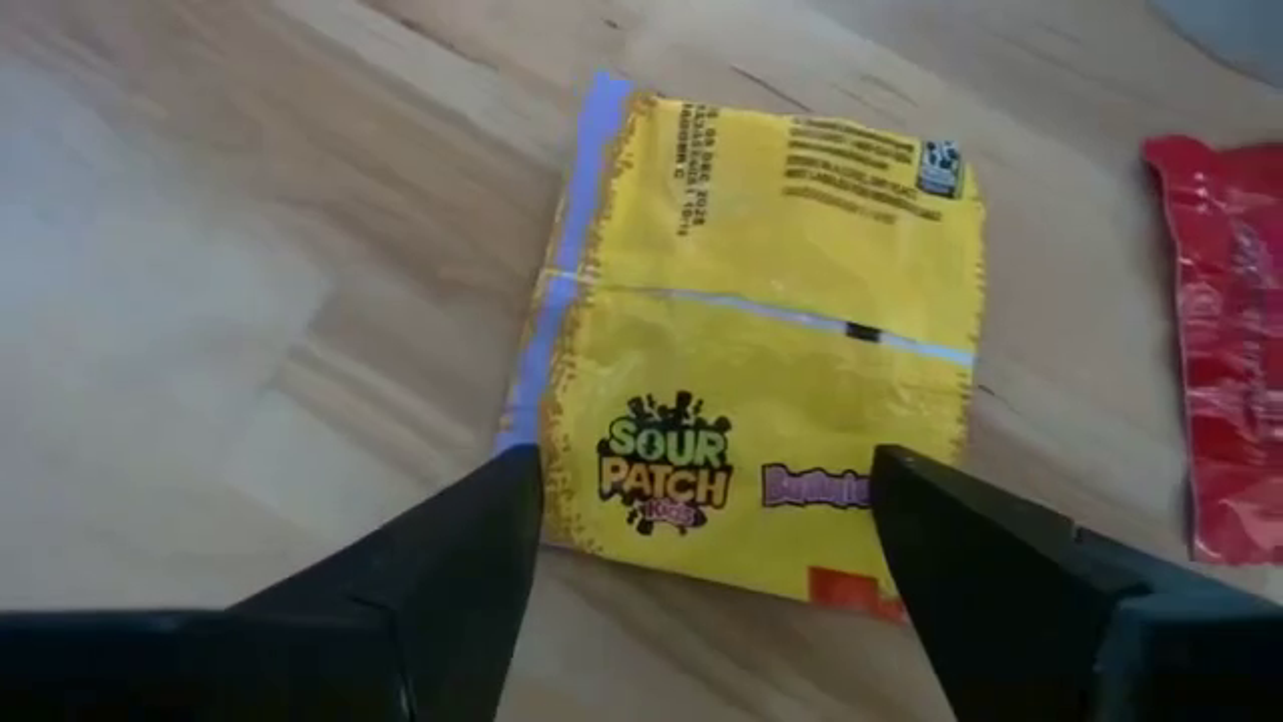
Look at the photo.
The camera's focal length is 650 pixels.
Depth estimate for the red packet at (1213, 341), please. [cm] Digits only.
11.9
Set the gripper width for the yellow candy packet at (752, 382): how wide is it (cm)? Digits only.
7.0
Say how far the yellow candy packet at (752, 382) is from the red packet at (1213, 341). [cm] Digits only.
8.8
